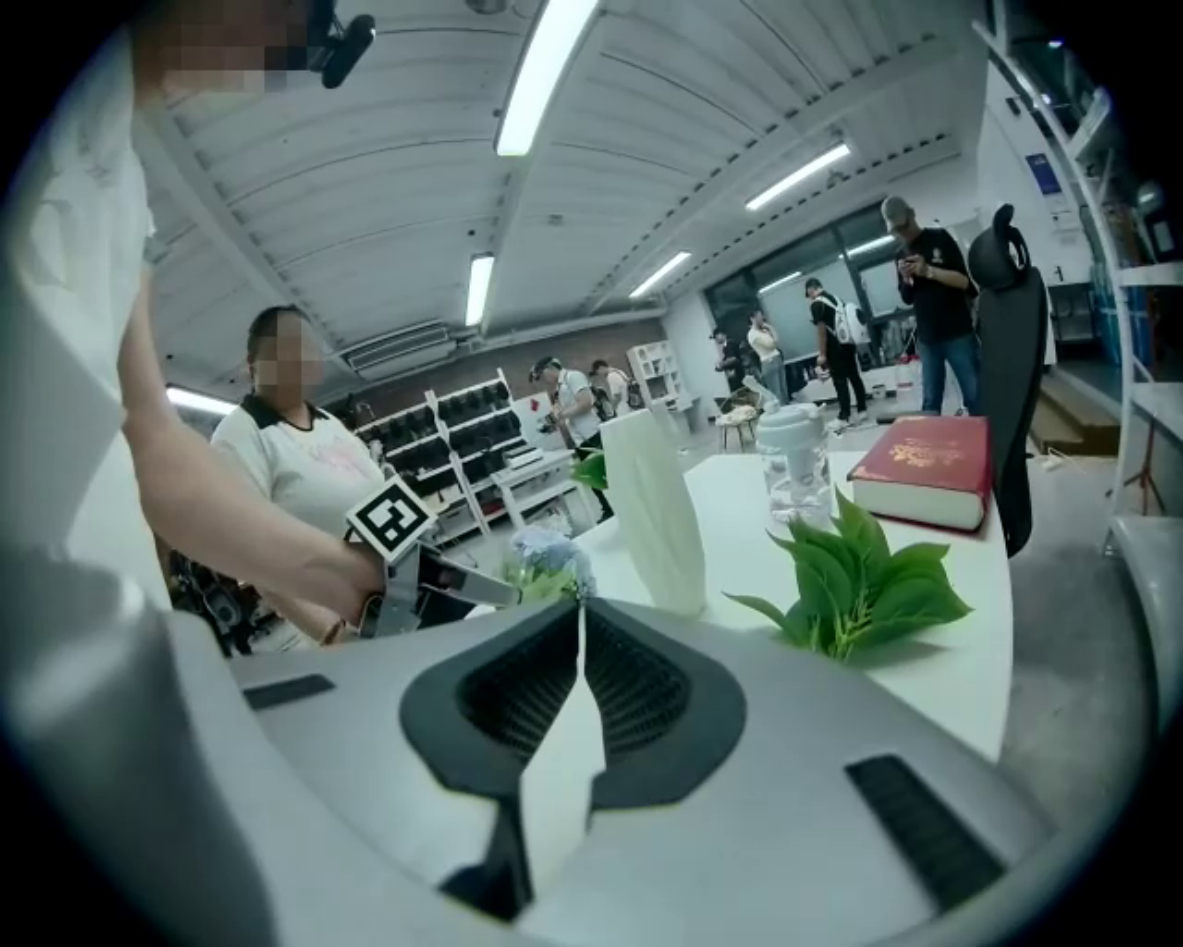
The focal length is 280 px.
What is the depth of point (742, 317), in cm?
419.8
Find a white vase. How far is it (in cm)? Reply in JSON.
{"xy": [647, 485], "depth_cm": 22.5}
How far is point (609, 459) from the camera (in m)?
0.245
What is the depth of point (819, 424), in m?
0.287
